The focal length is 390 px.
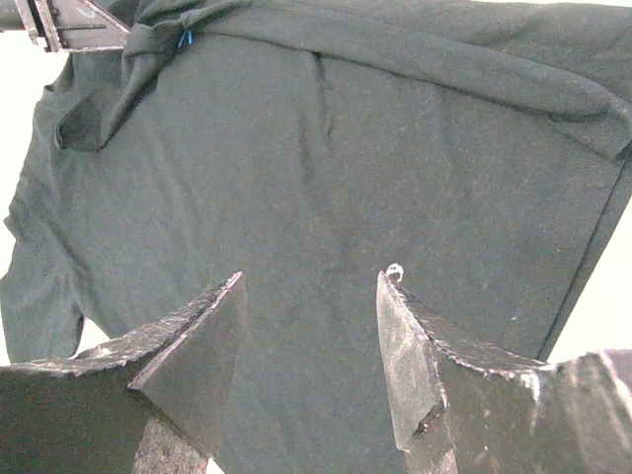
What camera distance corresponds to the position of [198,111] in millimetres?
409

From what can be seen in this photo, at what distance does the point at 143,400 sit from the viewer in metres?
0.066

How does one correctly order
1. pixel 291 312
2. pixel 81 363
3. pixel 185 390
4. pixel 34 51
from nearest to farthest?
pixel 81 363 < pixel 185 390 < pixel 291 312 < pixel 34 51

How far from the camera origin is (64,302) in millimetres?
476

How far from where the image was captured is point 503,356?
0.072m

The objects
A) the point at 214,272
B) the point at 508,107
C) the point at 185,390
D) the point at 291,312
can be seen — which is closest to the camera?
the point at 185,390

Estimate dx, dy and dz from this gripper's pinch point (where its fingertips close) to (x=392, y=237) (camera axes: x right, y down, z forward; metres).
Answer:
(0.057, -0.016, 0.141)

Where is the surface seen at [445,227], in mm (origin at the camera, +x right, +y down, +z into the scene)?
(86, -5, 273)

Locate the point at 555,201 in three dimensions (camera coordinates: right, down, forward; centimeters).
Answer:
(14.6, -2.1, 24.4)

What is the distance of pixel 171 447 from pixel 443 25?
12.62 inches

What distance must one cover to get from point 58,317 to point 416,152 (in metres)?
0.473

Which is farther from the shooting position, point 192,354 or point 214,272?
point 214,272

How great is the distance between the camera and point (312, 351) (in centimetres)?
30.8

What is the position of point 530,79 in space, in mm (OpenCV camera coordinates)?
(128, -96, 238)

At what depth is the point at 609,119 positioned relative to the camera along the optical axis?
0.213 metres

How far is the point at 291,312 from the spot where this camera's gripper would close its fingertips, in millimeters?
180

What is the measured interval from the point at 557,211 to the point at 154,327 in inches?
9.53

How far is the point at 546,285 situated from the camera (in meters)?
0.239

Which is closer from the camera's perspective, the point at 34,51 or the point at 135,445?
the point at 135,445

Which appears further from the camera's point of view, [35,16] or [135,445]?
[35,16]

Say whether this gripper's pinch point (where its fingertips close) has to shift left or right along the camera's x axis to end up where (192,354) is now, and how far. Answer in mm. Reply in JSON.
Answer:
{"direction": "left", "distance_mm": 25}

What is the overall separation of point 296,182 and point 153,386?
27.7cm

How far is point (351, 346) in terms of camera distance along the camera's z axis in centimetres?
29.3

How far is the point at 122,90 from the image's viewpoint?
0.483 metres

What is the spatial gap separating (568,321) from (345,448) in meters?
0.177

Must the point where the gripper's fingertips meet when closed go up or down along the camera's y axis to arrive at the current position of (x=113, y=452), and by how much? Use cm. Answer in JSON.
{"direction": "down", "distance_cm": 1.7}

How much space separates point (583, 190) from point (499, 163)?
0.052m
